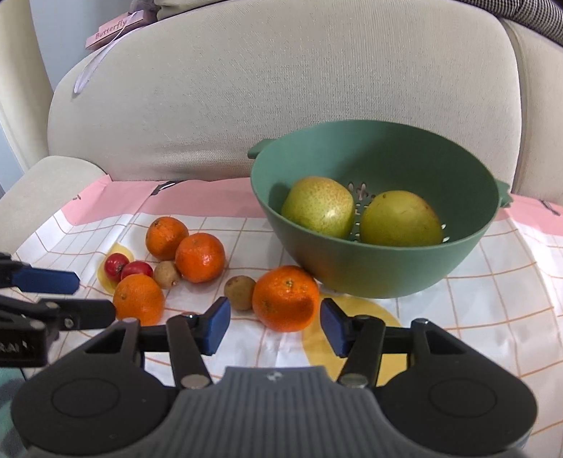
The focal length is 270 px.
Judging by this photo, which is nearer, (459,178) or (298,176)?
(459,178)

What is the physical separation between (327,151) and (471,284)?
0.197 meters

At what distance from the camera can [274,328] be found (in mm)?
176

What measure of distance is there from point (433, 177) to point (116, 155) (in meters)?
0.524

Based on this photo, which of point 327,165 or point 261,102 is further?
point 261,102

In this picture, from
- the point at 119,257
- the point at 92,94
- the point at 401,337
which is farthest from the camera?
the point at 92,94

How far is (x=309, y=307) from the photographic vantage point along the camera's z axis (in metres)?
0.171

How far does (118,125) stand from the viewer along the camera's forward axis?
15.98 inches

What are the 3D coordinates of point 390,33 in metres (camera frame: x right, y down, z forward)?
(0.146, -0.264, 0.270)

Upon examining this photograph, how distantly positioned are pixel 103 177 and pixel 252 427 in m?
0.580

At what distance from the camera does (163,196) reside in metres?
0.346

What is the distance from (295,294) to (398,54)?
1.077 feet

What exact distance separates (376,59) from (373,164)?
5.95 inches

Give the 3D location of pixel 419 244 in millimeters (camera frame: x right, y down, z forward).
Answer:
(101, 10, 180)

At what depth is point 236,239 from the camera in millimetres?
270

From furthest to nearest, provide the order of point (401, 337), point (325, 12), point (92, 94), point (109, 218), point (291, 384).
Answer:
1. point (92, 94)
2. point (109, 218)
3. point (325, 12)
4. point (401, 337)
5. point (291, 384)

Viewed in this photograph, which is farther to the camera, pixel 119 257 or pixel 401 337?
pixel 119 257

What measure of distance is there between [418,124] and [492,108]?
0.129 metres

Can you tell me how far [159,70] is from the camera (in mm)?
352

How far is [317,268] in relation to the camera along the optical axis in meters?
0.171

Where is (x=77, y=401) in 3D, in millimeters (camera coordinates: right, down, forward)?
(-46, 38, 38)

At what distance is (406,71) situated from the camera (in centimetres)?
28.5

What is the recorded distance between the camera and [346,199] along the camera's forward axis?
20.7 cm
